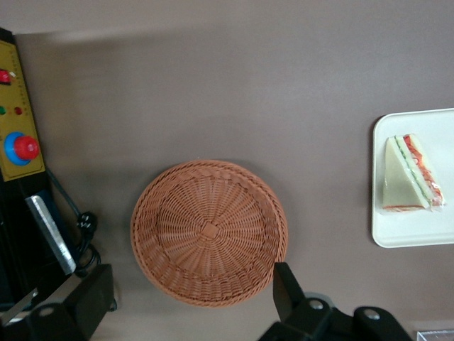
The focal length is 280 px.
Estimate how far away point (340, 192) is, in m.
0.544
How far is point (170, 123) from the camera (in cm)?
52.6
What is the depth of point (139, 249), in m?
0.525
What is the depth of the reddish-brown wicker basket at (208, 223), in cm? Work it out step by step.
Actual size ~ 29.0 cm
Edge pixels: (131, 233), (286, 233)
Apparent size = 286 - 131 = 155 px
Distance from the camera = focal length * actual size / apparent size = 280 * 29.0 / 155 = 52.4 cm
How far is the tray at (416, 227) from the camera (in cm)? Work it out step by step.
Actual size ~ 26.7 cm
Edge pixels: (412, 112), (412, 246)
Apparent size = 246 - 112 = 134 px
Distance from the camera = focal length * actual size / apparent size = 280 * 26.7 / 134 = 55.8 cm
